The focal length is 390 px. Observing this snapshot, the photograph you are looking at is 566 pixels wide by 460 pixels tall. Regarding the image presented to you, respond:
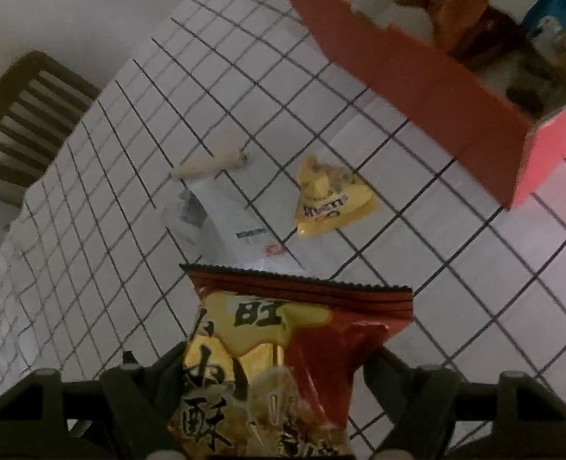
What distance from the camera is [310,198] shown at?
248 millimetres

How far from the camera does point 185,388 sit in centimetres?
11.0

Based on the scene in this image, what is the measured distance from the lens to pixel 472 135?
0.185 metres

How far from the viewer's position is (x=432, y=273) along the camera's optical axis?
23.3 centimetres

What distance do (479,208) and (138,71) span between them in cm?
43.1

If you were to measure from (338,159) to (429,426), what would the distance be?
0.786 ft

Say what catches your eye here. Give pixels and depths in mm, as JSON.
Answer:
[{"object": "white wrapper", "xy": [228, 228], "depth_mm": 271}, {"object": "yellow candy packet", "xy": [331, 207], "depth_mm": 255}, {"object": "brown packet", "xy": [461, 10], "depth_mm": 214}, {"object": "open red box", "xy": [435, 88], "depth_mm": 182}, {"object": "pale stick-shaped snack", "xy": [212, 163], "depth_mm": 337}]

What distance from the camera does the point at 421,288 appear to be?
234 millimetres

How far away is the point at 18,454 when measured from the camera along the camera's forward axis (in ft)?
0.150

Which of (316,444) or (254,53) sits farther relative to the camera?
(254,53)

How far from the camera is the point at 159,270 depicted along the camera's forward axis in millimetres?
340

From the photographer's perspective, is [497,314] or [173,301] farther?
[173,301]

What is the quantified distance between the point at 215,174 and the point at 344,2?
0.638 ft

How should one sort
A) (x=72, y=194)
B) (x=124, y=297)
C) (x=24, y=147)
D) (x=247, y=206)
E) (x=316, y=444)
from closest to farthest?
(x=316, y=444) → (x=247, y=206) → (x=124, y=297) → (x=72, y=194) → (x=24, y=147)

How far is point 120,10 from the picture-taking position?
0.917 metres

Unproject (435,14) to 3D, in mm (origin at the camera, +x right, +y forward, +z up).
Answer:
(109, 231, 157)

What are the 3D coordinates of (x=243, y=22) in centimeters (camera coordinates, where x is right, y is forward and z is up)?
(-4.3, 38.2, 23.1)

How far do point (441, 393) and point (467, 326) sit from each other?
0.157m
